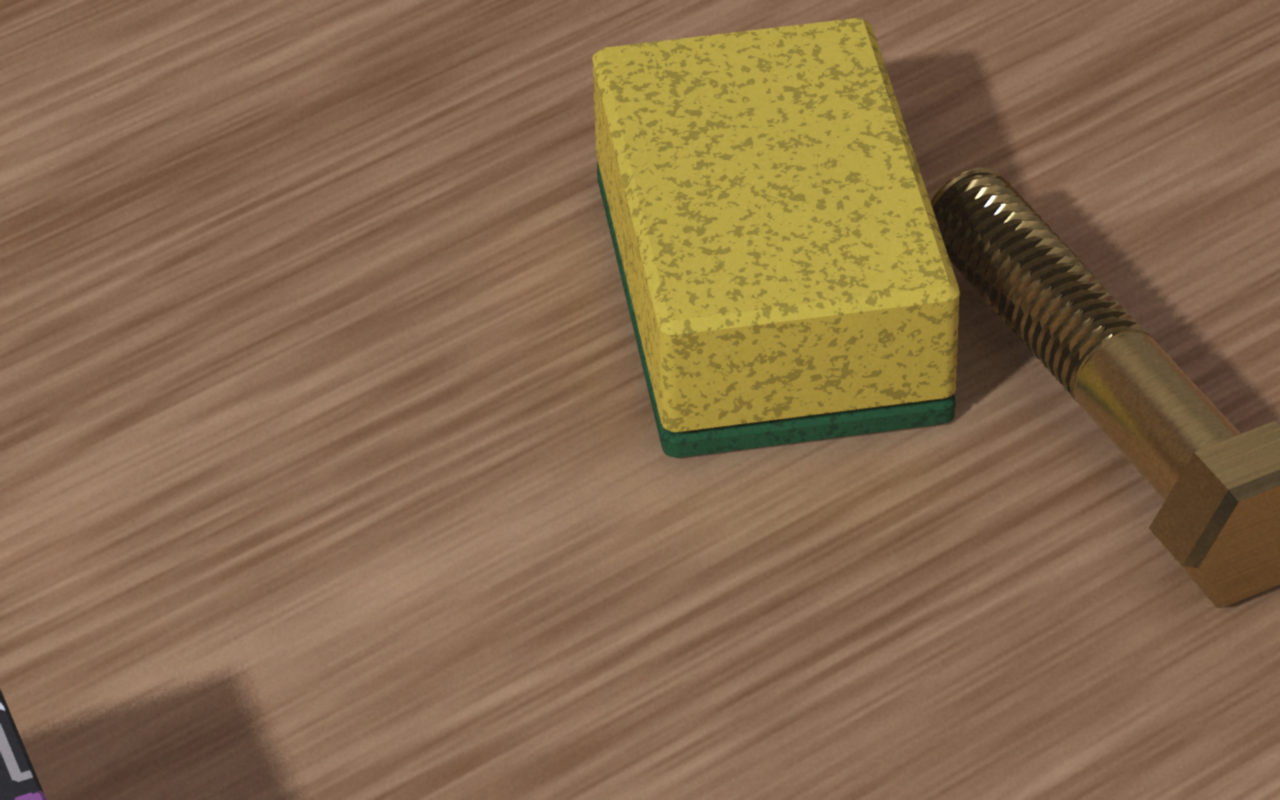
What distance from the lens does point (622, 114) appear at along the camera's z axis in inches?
33.81

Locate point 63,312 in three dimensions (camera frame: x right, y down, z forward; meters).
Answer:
(-0.119, -0.018, 0.872)

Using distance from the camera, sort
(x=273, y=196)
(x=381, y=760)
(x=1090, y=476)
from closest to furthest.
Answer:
(x=381, y=760) < (x=1090, y=476) < (x=273, y=196)

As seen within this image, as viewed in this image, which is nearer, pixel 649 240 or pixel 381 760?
pixel 381 760

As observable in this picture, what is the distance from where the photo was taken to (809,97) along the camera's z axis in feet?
2.826

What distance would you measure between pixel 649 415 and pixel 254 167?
117 millimetres

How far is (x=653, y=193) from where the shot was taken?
2.756 ft

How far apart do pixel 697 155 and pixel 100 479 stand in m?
0.136

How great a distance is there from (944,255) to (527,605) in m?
0.108

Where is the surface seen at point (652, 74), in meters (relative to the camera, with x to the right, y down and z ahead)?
(0.003, -0.067, 0.868)

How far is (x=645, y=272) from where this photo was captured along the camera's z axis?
82.5 centimetres

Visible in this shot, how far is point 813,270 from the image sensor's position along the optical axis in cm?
82.1

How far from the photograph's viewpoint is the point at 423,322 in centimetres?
86.7

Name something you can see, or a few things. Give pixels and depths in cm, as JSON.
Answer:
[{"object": "sponge", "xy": [774, 238], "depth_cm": 82.9}]

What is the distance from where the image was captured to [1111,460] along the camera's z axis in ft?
2.728

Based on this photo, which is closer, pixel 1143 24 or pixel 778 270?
pixel 778 270

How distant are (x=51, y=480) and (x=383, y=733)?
0.098m

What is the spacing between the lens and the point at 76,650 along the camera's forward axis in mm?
800
